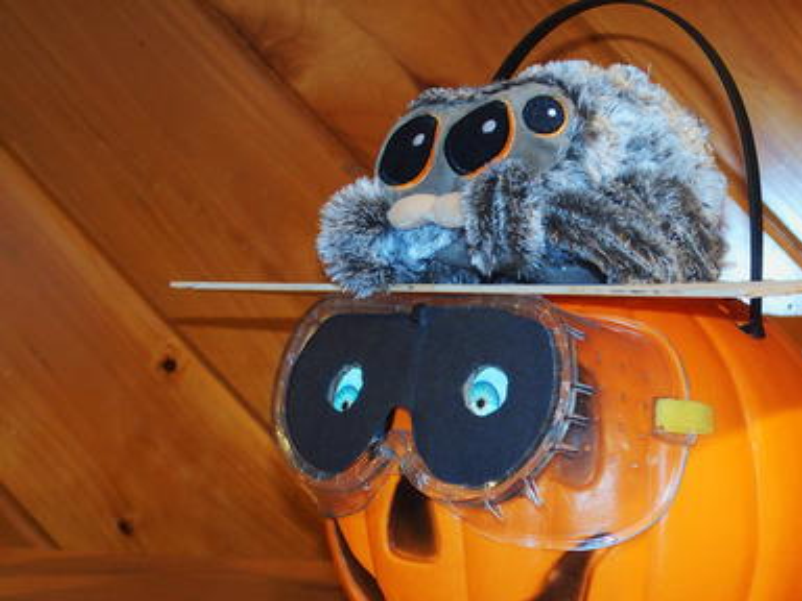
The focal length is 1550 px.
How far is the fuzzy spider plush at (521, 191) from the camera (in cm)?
60.5
